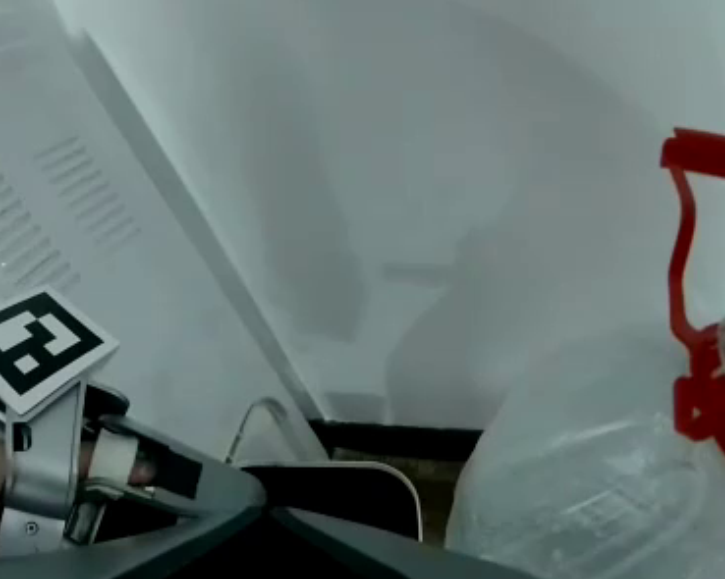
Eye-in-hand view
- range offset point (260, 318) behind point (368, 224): 9 cm
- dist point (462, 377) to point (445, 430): 13 cm
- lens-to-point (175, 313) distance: 26 cm
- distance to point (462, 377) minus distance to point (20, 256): 24 cm
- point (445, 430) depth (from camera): 45 cm
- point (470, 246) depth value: 29 cm
